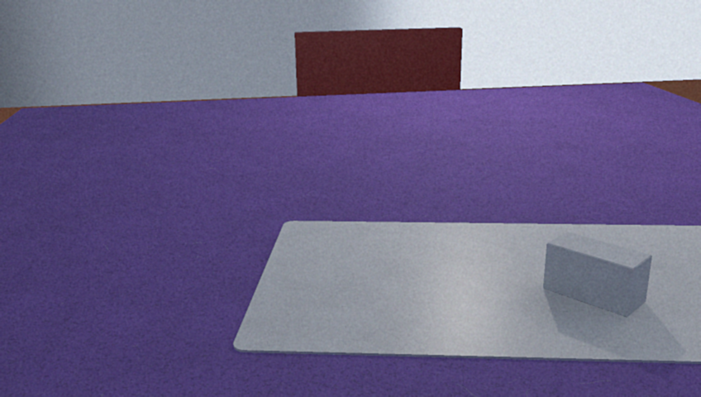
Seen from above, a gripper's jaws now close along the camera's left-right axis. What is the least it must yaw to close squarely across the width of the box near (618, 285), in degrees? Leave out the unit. 46
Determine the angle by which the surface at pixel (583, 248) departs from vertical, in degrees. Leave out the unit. 89
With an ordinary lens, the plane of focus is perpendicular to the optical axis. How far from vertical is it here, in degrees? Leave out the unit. 20
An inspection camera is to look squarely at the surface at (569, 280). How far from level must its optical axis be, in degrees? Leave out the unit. 0
